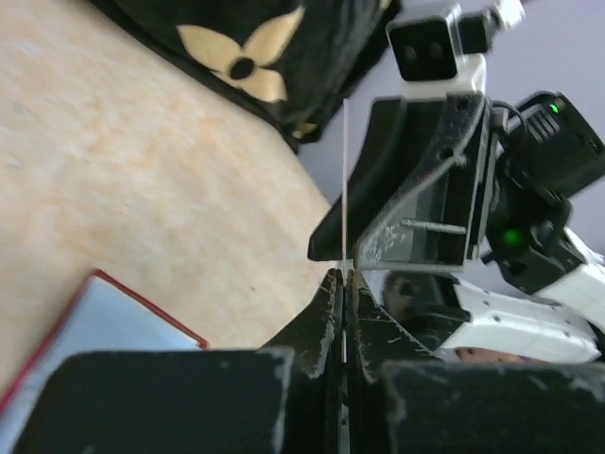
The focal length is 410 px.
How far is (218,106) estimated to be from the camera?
0.53 metres

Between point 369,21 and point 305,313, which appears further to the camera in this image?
point 369,21

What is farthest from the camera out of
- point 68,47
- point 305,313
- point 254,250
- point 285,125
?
point 285,125

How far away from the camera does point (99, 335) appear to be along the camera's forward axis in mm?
262

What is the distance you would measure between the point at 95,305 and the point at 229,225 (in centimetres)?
18.1

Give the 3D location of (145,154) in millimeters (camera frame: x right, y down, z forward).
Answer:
(-141, -66, 385)

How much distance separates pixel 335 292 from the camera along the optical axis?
11.9 centimetres

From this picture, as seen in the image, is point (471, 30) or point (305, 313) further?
point (471, 30)

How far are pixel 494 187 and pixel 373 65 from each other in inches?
16.57

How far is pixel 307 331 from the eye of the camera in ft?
0.30

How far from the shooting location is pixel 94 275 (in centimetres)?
28.8

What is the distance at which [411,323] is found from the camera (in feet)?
1.27

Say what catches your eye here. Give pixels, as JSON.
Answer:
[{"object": "card", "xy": [345, 170]}]

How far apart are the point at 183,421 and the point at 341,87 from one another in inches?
25.00

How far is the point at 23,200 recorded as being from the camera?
10.91 inches

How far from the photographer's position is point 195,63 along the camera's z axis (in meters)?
0.49

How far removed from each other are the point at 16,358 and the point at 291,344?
0.22 m

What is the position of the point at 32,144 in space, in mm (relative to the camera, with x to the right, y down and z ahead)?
(-186, -57, 301)
